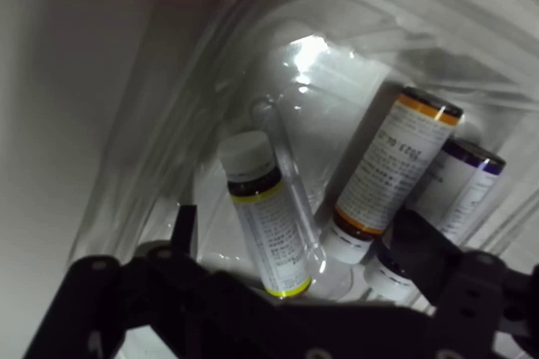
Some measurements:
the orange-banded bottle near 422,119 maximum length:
8.3 centimetres
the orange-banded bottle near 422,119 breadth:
2.4 centimetres
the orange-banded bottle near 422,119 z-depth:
14.6 centimetres
